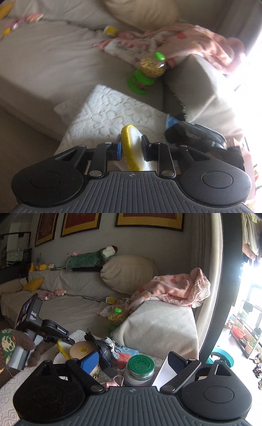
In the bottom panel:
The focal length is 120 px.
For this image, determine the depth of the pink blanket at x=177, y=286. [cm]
55.0 cm.
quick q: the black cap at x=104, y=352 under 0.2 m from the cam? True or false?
False.
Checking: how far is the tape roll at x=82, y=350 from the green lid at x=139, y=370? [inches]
5.5 in.
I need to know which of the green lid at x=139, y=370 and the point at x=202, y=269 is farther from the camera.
The point at x=202, y=269.
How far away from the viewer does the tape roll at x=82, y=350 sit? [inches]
10.5 in.
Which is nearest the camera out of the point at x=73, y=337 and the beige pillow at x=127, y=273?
The point at x=73, y=337.
